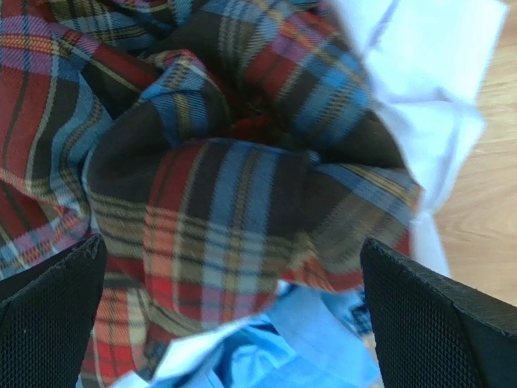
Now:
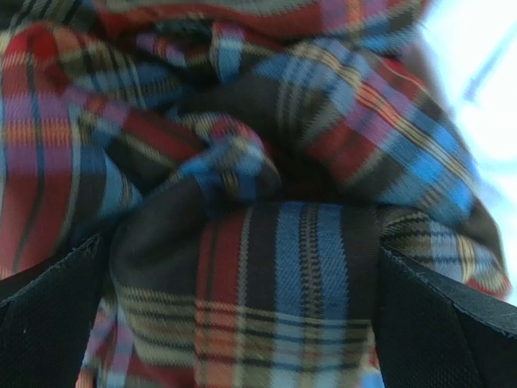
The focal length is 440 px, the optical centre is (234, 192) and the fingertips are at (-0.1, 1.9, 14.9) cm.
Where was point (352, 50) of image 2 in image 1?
out of view
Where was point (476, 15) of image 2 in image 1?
out of view
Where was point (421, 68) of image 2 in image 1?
[336, 22]
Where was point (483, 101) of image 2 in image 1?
[385, 48]
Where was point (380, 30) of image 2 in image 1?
out of view
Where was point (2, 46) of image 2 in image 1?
out of view
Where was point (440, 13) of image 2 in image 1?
out of view
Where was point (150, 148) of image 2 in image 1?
[117, 75]
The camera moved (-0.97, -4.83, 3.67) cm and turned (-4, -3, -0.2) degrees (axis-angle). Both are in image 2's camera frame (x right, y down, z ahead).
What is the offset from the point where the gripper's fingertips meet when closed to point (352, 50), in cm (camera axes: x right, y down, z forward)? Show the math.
In image 1: out of view, so can't triangulate
Depth by eye ≈ 13.6 cm
Right of the camera = (x − centre x) × depth / focal length = (352 − 234) × 13.6 / 440 = 3.6 cm
Down from the camera = (y − centre y) × depth / focal length = (50 − 192) × 13.6 / 440 = -4.4 cm
From the fingertips = (right, down, depth) − fingertips = (3.6, -4.4, 13.6) − (-0.1, 1.9, 14.9) = (3.7, -6.3, -1.3) cm
Would closing now pinch that exact spot? no
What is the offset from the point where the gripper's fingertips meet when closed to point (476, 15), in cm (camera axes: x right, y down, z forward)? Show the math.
In image 1: out of view, so can't triangulate
Depth by eye ≈ 15.1 cm
Right of the camera = (x − centre x) × depth / focal length = (476 − 234) × 15.1 / 440 = 8.3 cm
Down from the camera = (y − centre y) × depth / focal length = (15 − 192) × 15.1 / 440 = -6.1 cm
From the fingertips = (right, down, depth) − fingertips = (8.3, -6.1, 15.1) − (-0.1, 1.9, 14.9) = (8.4, -8.0, 0.2) cm
Would closing now pinch that exact spot? no
